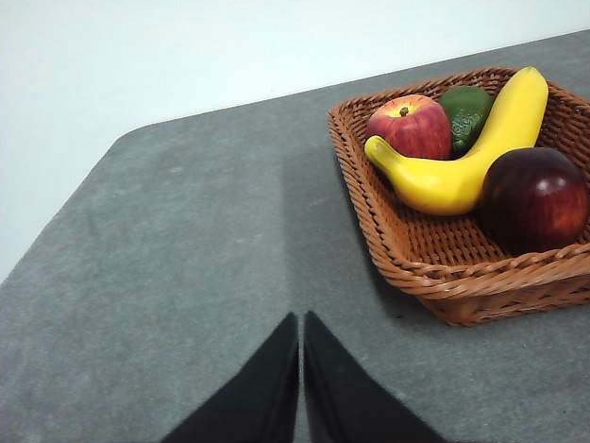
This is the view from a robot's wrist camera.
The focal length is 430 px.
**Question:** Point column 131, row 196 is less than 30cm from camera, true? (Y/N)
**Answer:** N

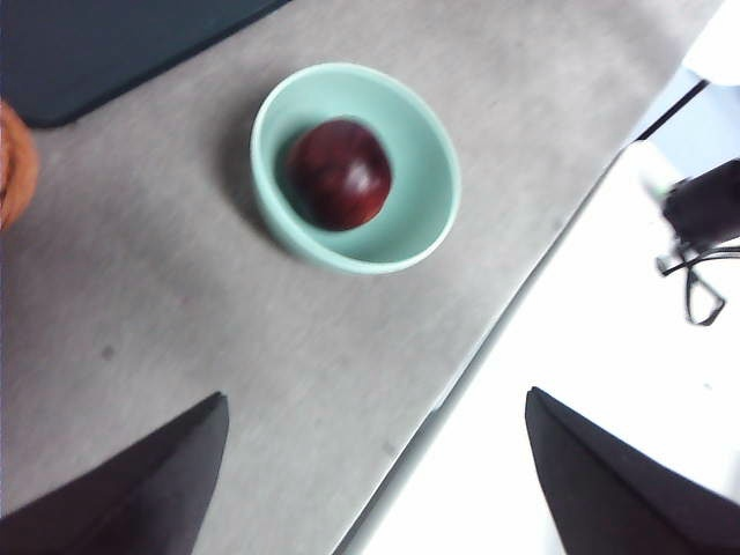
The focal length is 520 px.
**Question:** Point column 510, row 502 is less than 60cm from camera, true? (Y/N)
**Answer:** Y

